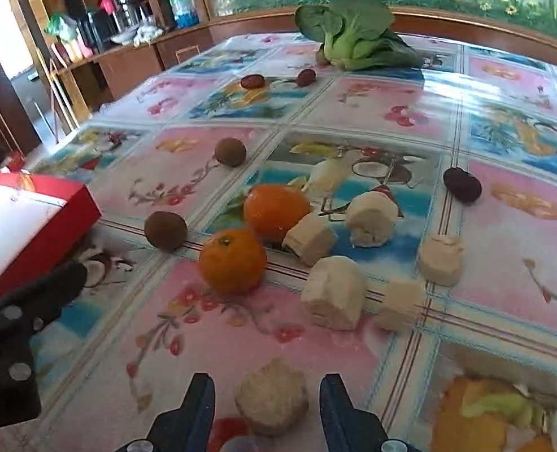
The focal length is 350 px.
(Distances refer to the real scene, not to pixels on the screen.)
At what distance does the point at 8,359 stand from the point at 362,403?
0.127m

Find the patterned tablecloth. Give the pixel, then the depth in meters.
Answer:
(542, 260), 0.153 meters

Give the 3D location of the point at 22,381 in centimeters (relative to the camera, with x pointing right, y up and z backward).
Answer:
(-7.5, -4.1, -7.3)

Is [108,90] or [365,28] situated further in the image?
[108,90]

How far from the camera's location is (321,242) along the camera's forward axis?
167 mm

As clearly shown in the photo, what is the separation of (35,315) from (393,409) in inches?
5.58

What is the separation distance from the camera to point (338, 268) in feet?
0.457

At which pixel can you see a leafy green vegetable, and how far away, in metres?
(353, 37), 0.367 metres

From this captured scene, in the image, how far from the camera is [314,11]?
378 millimetres

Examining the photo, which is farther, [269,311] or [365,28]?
[365,28]

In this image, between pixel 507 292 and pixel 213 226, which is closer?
pixel 507 292

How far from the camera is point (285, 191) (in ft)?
0.584

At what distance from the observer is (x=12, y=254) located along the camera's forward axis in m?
0.221

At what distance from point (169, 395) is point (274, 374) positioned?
5.3 cm

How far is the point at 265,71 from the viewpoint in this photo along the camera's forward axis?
441mm

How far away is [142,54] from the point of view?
1320mm

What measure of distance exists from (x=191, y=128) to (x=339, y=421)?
308 mm

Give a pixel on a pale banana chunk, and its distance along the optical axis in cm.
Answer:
(271, 405), 10.6 cm

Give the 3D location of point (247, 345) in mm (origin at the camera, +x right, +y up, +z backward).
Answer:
(-13, -52, -145)

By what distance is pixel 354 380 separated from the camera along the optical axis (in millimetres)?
125
